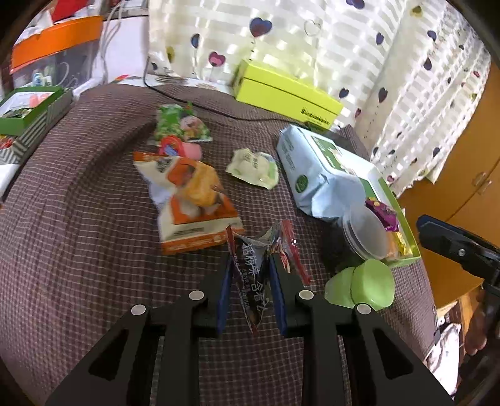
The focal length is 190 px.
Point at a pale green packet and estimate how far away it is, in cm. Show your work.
Location: (255, 167)
Edge pixels: (231, 159), (279, 175)
Apparent span = √((279 - 231)² + (175 - 159)²) = 51 px
Real span ≈ 6.6 cm
Distance from the camera = focal length · real span / apparent span = 190 · 6.6 / 51 = 24.6 cm
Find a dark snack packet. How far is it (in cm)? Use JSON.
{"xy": [256, 269], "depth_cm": 11.3}
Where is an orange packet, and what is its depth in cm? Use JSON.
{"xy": [191, 200], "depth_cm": 14.6}
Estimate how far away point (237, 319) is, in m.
0.14
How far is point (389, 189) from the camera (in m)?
0.33
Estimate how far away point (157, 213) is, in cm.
17.2
